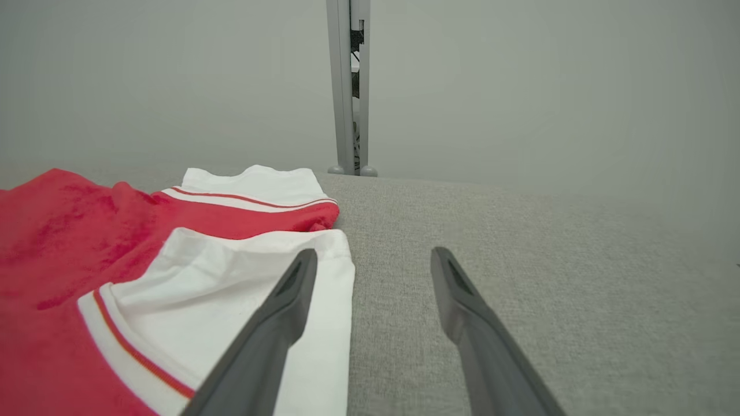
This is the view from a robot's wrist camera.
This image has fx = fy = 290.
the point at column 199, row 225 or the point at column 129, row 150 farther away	the point at column 129, row 150
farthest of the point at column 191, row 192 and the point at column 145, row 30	the point at column 145, row 30
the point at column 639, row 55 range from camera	43.6 centimetres
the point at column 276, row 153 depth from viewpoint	61.8 centimetres
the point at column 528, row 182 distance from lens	59.5 centimetres
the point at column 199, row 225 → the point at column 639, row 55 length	67.2 centimetres
